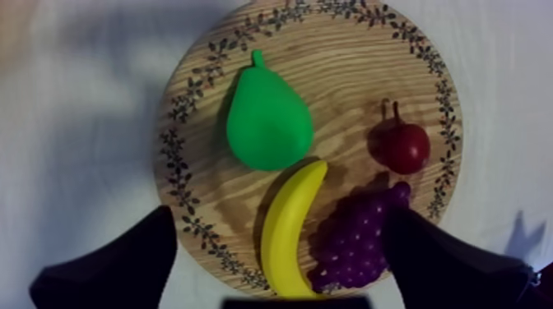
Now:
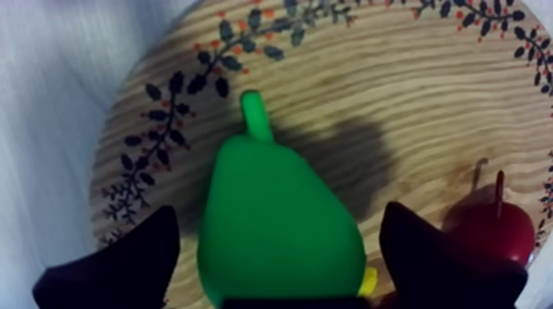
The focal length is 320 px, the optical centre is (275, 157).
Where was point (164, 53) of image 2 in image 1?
[219, 29]
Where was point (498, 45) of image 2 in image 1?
[380, 31]
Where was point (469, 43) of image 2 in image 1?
[362, 31]
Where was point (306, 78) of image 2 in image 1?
[281, 46]
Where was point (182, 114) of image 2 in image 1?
[223, 58]
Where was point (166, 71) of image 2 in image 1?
[219, 37]
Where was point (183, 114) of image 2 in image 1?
[224, 59]
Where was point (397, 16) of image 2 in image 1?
[323, 18]
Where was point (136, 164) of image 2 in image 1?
[195, 84]
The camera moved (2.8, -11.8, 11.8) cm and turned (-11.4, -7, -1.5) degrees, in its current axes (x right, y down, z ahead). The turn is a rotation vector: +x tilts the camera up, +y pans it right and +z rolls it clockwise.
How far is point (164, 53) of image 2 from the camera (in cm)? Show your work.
In image 1: (219, 29)
Lens distortion: too large to triangulate
Depth ≈ 11.3 cm
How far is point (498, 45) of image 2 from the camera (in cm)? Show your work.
In image 1: (380, 31)
Lens distortion: too large to triangulate
Depth ≈ 13.1 cm
